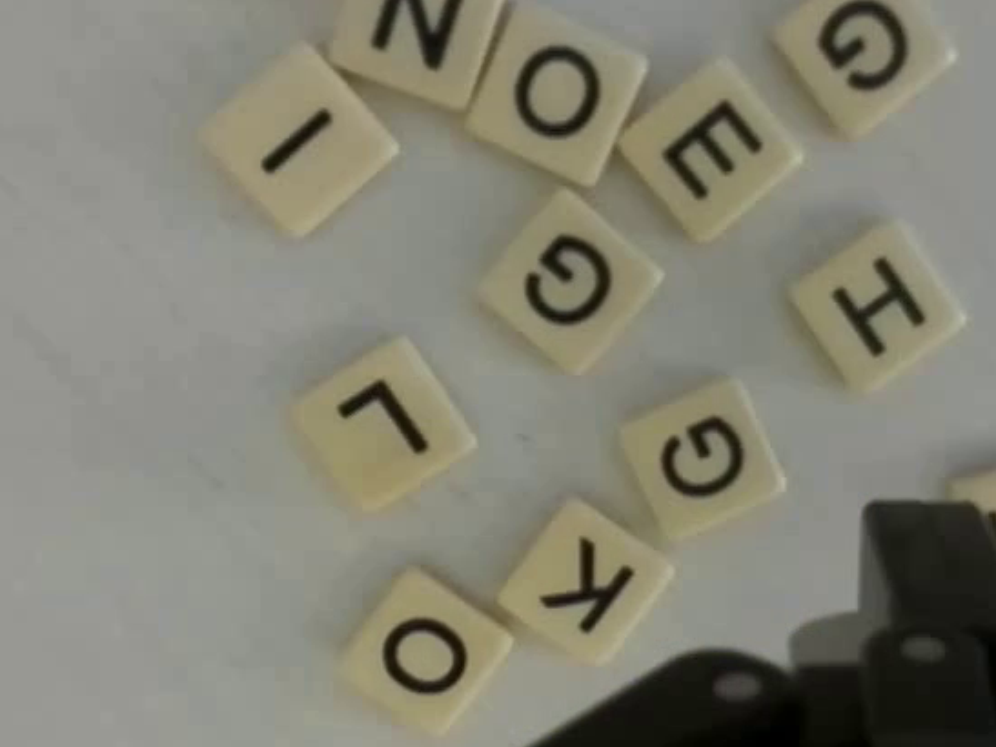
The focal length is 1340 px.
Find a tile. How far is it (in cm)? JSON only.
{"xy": [574, 279], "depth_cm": 18.0}
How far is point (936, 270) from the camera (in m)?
0.189
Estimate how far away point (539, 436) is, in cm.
18.7
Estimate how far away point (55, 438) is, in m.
0.181
